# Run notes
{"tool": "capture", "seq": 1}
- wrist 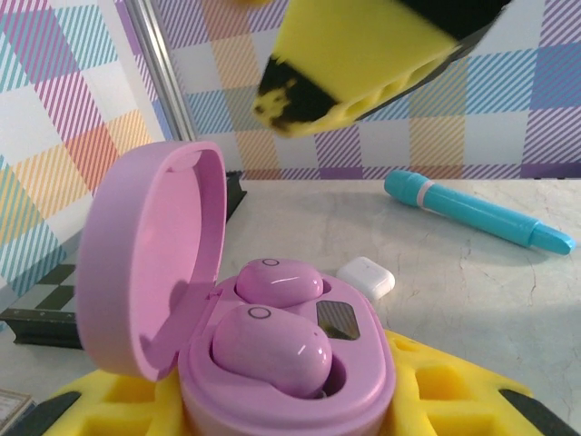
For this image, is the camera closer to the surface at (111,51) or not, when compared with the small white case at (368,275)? No
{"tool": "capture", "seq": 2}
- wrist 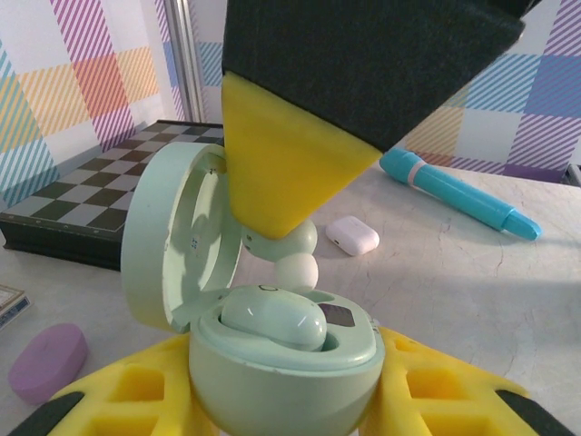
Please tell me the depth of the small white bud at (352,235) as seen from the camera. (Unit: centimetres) 39.6
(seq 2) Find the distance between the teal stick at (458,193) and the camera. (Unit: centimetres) 46.3
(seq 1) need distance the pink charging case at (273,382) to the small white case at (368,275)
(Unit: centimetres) 33.1
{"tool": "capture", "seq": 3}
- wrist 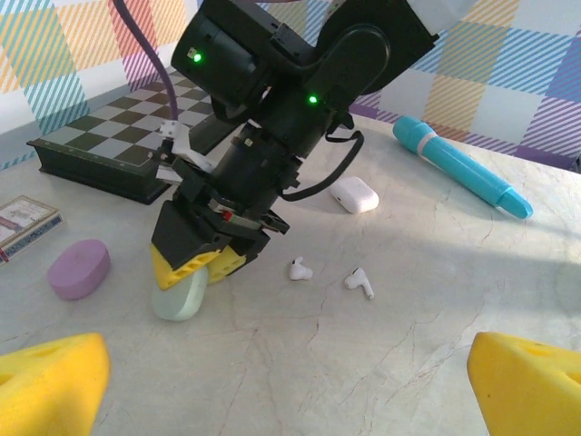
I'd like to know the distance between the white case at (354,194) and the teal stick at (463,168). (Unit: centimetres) 17.4
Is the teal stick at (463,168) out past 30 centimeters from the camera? Yes
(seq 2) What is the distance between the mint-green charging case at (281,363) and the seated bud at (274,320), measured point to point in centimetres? 0.9
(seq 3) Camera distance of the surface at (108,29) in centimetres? 57.9
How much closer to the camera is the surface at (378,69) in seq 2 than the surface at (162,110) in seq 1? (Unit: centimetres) 68.5
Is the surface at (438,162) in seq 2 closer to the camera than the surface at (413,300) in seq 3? No
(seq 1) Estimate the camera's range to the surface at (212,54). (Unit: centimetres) 67.9
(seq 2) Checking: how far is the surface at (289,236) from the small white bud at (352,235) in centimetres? 31.3
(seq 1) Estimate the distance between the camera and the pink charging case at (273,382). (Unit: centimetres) 5.4
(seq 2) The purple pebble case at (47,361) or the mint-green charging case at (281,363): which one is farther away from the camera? purple pebble case
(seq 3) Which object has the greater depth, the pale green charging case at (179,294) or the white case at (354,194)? white case
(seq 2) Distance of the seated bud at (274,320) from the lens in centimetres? 6.3
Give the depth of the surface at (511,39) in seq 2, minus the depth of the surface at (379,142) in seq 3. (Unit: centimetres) -52.2
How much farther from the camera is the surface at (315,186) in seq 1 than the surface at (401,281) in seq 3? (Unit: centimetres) 26.7
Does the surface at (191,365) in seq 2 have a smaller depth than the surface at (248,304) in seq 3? Yes
